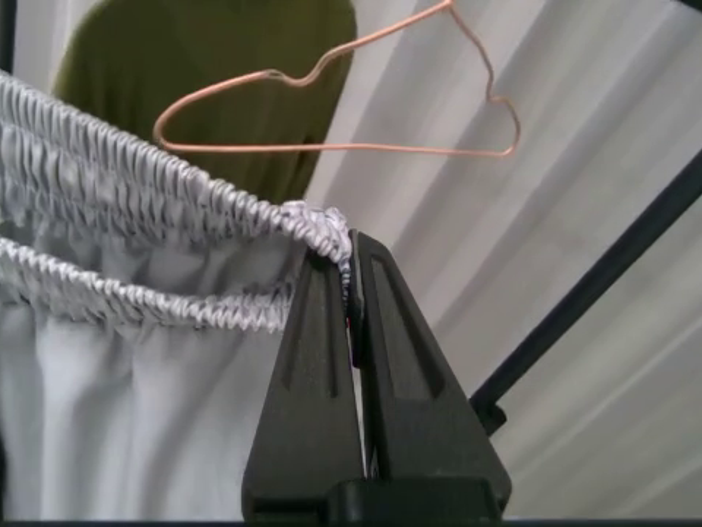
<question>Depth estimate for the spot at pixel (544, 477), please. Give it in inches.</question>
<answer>48.1 inches.</answer>
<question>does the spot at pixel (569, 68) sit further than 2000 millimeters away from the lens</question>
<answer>Nope.</answer>
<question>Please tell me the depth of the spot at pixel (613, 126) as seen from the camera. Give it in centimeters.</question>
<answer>89.6 centimeters.</answer>
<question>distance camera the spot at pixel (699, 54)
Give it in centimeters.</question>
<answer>81.8 centimeters.</answer>
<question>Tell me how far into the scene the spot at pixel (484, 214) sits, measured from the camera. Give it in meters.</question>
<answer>1.015 meters.</answer>
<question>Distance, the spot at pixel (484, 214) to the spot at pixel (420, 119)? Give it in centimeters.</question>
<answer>23.6 centimeters.</answer>
